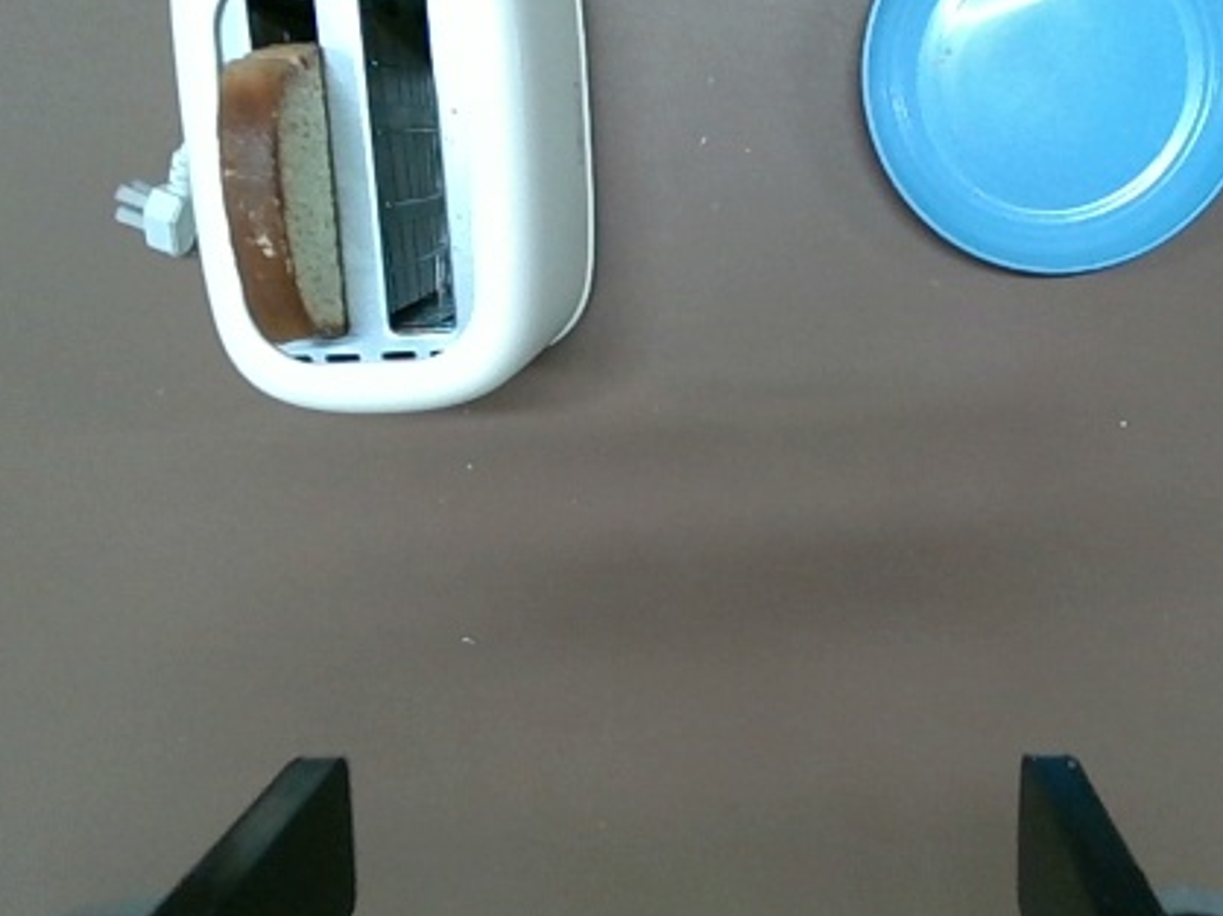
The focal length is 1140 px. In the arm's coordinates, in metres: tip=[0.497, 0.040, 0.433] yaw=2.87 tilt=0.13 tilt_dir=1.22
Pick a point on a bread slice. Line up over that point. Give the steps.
Bread slice: pixel (273, 106)
Spot straight below the gripper: (749, 288)
Gap right in the image ~ -0.151 m
Gap up in the image ~ 0.098 m
Image right, in the arm's axes = (cos(yaw), sin(yaw)) = (cos(2.87), sin(2.87)) = (-0.963, 0.268)
Image up, in the arm's axes = (-sin(yaw), cos(yaw)) = (-0.268, -0.963)
Move = gap right * image right + gap up * image up = -0.151 * (-0.963, 0.268) + 0.098 * (-0.268, -0.963) = (0.119, -0.135) m
Goal = tip + move = (0.497, 0.040) + (0.119, -0.135) = (0.616, -0.095) m
Distance to move = sqrt(0.119**2 + (-0.135)**2) = 0.180 m
Lined up before the move (within 0.02 m)? 0.180 >= 0.02, so no
